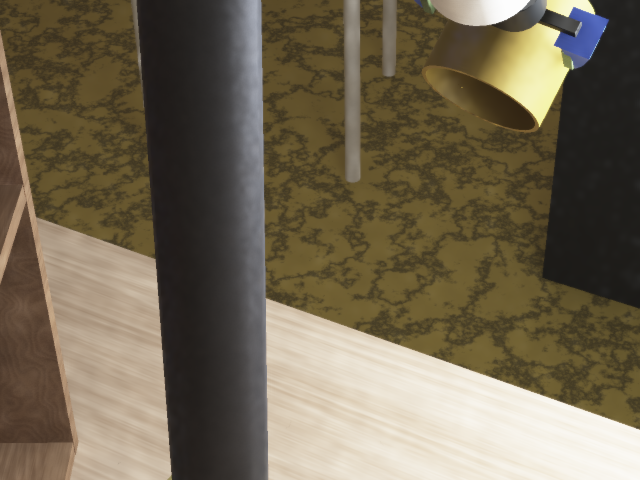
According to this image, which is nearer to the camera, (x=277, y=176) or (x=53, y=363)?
(x=53, y=363)

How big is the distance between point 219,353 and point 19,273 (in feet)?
1.158

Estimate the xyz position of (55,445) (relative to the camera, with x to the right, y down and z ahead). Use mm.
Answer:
(-210, 163, 1059)

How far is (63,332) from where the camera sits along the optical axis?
118.5 centimetres

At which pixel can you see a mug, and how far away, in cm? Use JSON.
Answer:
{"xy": [502, 68], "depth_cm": 84.9}

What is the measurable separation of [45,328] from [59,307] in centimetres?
22.9

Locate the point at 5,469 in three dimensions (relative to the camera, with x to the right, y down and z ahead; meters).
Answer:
(-0.245, 0.179, 1.040)

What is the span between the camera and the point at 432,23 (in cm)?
291.9

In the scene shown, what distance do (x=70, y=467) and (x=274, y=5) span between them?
81.59 inches

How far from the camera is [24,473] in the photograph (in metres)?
1.037

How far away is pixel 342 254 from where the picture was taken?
2293mm

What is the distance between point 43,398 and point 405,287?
1243 mm

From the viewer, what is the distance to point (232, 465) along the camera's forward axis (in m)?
0.688

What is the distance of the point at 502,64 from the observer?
849mm

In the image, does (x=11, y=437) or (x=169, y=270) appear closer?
(x=169, y=270)

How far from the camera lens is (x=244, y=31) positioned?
1.819ft

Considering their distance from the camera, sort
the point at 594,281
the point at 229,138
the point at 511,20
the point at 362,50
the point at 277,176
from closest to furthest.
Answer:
1. the point at 229,138
2. the point at 511,20
3. the point at 594,281
4. the point at 277,176
5. the point at 362,50

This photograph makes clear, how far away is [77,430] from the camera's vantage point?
1.091 m
